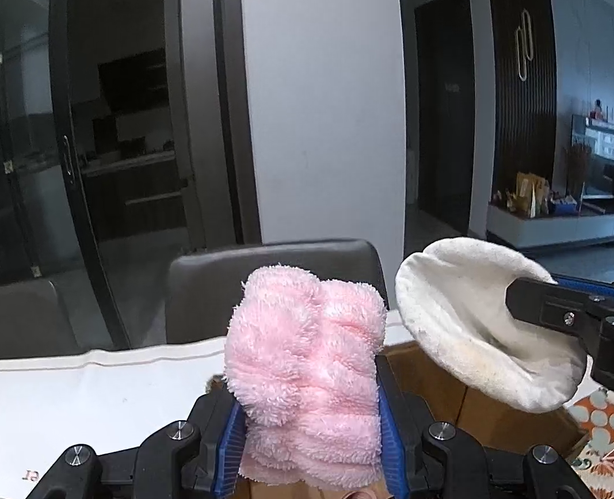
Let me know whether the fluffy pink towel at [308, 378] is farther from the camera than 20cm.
nope
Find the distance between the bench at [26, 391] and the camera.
~40cm
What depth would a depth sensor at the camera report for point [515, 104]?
~205cm
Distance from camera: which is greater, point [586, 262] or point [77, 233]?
point [586, 262]
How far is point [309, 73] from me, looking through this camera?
~114cm
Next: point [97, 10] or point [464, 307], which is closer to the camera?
point [464, 307]
